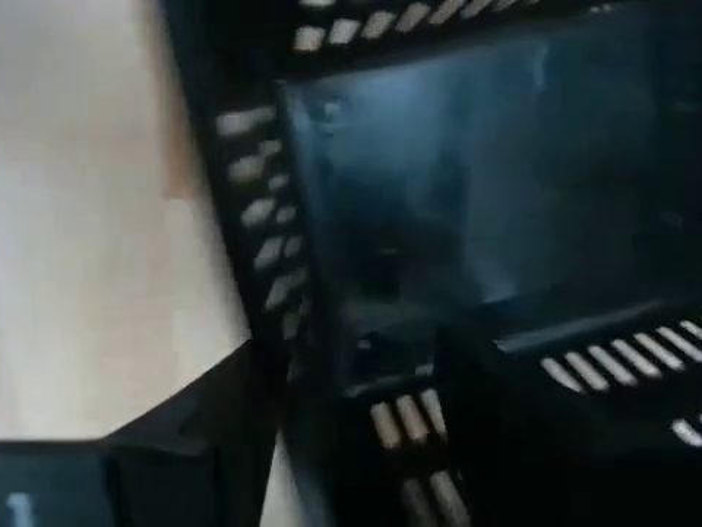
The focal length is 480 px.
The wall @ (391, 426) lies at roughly 126 mm from the camera.
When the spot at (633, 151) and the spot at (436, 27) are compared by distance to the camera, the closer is the spot at (436, 27).
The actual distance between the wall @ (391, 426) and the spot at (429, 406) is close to 12 mm.
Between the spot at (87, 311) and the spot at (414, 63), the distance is 105 mm.
